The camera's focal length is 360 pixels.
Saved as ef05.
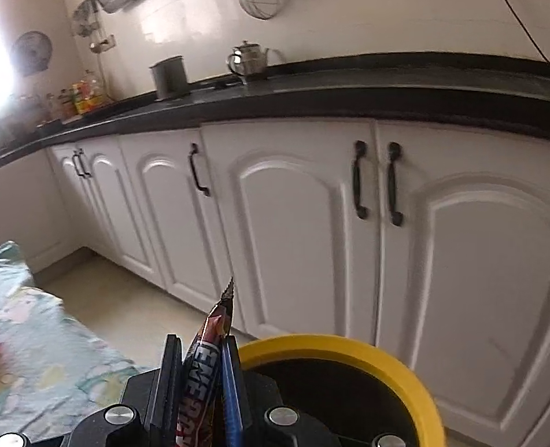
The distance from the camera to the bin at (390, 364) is 322mm.
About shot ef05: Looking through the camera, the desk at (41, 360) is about 308mm away.
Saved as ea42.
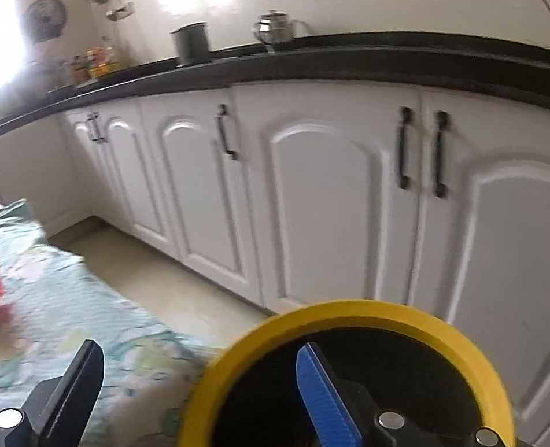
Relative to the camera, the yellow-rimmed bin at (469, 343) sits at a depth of 280mm.
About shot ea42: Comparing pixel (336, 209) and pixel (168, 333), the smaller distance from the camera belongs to pixel (168, 333).
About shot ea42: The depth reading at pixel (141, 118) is 972mm.
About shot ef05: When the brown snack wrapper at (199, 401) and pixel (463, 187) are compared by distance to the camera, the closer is the brown snack wrapper at (199, 401).
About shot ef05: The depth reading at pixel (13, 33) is 1580mm.
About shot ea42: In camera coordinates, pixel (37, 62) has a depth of 1651mm.
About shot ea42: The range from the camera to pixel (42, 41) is 1646mm.
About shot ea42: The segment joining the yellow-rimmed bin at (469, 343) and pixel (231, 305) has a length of 920mm.
